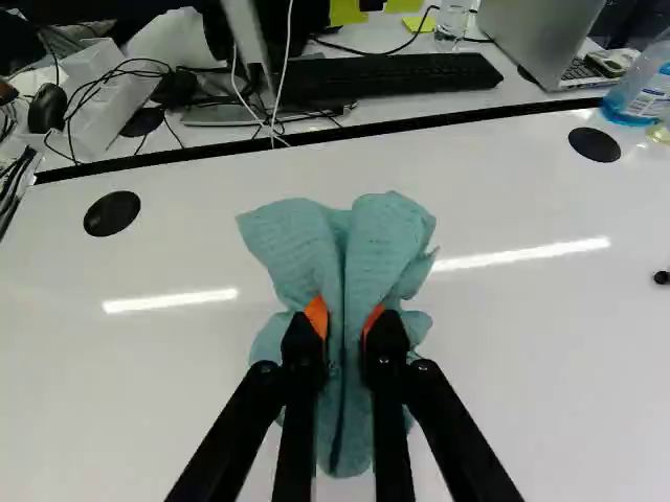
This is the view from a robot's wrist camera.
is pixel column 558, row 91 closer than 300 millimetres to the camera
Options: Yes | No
No
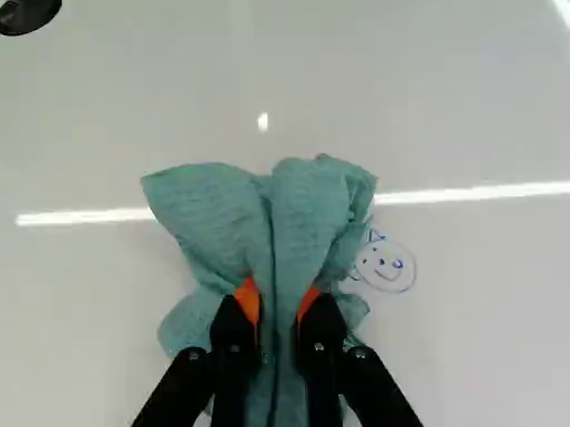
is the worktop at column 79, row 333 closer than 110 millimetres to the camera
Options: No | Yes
No
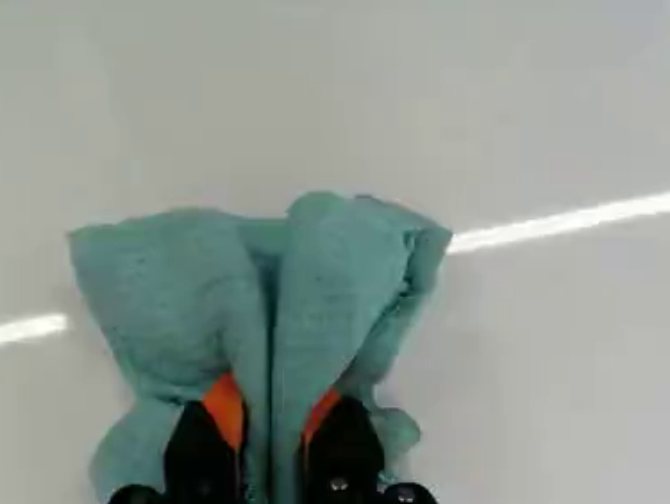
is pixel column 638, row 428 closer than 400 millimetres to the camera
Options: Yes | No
Yes
